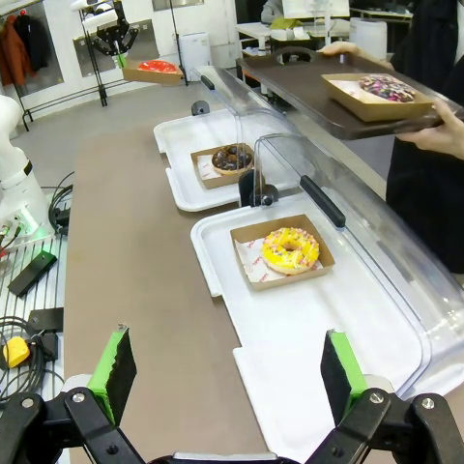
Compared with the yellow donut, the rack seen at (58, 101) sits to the left in the photo.
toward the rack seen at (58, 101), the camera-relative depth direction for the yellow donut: farther
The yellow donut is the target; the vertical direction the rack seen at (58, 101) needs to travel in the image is down.
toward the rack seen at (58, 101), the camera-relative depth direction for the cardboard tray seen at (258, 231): farther
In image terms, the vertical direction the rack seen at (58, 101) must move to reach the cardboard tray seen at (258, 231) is down.
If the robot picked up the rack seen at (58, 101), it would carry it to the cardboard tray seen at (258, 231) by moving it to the right in the frame.
